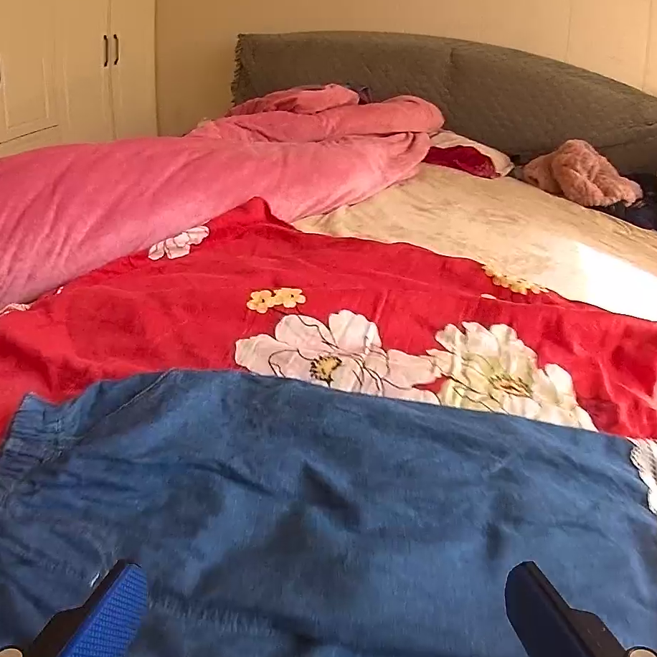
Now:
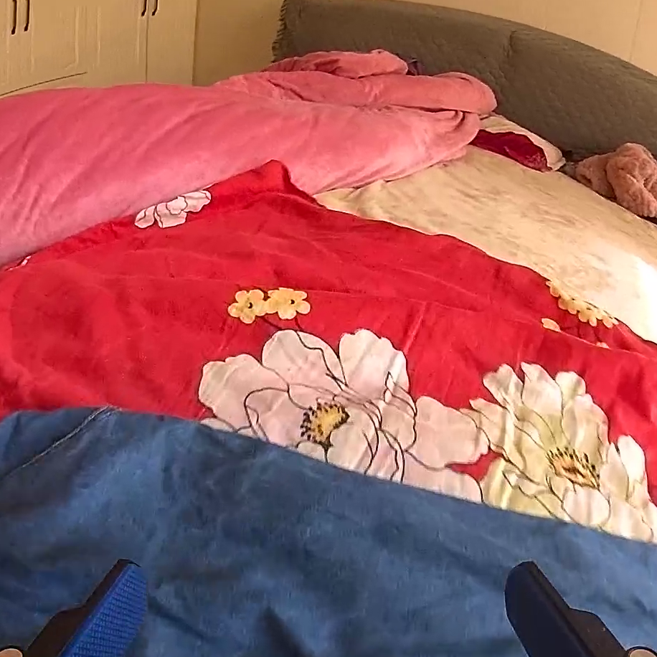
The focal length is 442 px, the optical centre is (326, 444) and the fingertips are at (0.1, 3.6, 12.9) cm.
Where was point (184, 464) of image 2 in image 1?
[235, 395]
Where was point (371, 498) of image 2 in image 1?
[363, 402]
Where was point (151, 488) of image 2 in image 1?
[215, 411]
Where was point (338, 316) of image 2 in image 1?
[325, 303]
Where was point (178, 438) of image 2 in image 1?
[228, 381]
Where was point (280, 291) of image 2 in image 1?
[282, 290]
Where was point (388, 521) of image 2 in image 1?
[376, 413]
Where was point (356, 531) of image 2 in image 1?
[355, 418]
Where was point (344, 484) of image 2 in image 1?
[346, 394]
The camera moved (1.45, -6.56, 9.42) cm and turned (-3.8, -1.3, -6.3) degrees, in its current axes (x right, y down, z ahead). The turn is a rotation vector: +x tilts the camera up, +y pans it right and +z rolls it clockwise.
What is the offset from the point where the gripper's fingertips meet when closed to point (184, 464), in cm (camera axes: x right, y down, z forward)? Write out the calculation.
Same point in image 1: (235, 395)
Lens distortion: small
Corrected for the turn = (235, 395) rotated by (3.8, 1.3, 6.3) degrees = (252, 356)
Parallax in y = 356 - 464 = -108 px
Pixels from centre = 356 - 444 = -88 px
Depth = (focal length × move down - pixels from centre × move ahead) / parallax = (442 × (-6.56) - (-88) × 9.42) / (-108) = (-2899.52 - (-828.96)) / (-108) = -2070.56 / (-108) = 19.2 cm
Right of the camera ≈ -6.4 cm
Down from the camera ≈ 0.9 cm
From the fingertips = (right, down, depth) - fingertips = (-6.4, 0.9, 19.2) - (0.1, 3.6, 12.9) = (-6.5, -2.7, 6.3) cm
Between the fingers? no
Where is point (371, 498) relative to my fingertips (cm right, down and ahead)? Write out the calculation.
Same point in image 1: (363, 402)
Lens distortion: small
Corrected for the turn = (363, 402) rotated by (3.8, 1.3, 6.3) degrees = (380, 377)
Parallax in y = 377 - 498 = -121 px
Pixels from centre = 377 - 444 = -67 px
Depth = (focal length × move down - pixels from centre × move ahead) / parallax = (442 × (-6.56) - (-67) × 9.42) / (-121) = (-2899.52 - (-631.14)) / (-121) = -2268.38 / (-121) = 18.7 cm
Right of the camera = (x - centre x) × depth / focal length = (371 - 326) × 18.7 / 442 = 1.9 cm
Down from the camera = (y - centre y) × depth / focal length = (498 - 444) × 18.7 / 442 = 2.3 cm
From the fingertips = (right, down, depth) - fingertips = (1.9, 2.3, 18.7) - (0.1, 3.6, 12.9) = (1.8, -1.3, 5.8) cm
Between the fingers? no
